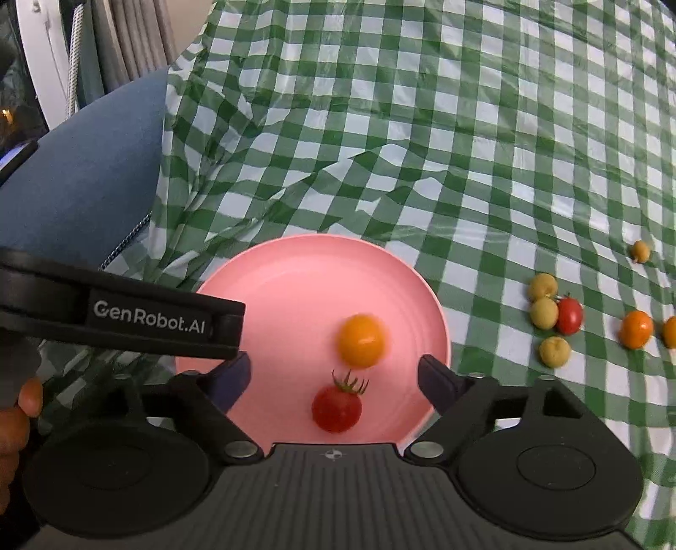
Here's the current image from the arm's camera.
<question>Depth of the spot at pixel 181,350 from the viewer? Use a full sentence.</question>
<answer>In this image, the depth of the spot at pixel 181,350 is roughly 3.3 inches.</answer>
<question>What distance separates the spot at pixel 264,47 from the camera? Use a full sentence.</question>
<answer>The distance from the camera to the spot at pixel 264,47 is 14.8 inches.</answer>
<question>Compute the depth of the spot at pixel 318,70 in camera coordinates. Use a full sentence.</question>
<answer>The spot at pixel 318,70 lies at roughly 15.7 inches from the camera.</answer>
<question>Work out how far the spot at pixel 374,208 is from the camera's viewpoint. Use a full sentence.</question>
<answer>The distance between the lens and the spot at pixel 374,208 is 13.3 inches.</answer>
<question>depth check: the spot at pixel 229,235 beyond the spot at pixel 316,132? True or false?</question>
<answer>false</answer>
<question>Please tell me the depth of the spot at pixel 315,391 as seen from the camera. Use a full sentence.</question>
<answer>The range from the camera to the spot at pixel 315,391 is 8.3 inches.</answer>
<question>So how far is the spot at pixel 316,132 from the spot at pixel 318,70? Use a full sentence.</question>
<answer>The distance separating the spot at pixel 316,132 and the spot at pixel 318,70 is roughly 4.3 inches.</answer>
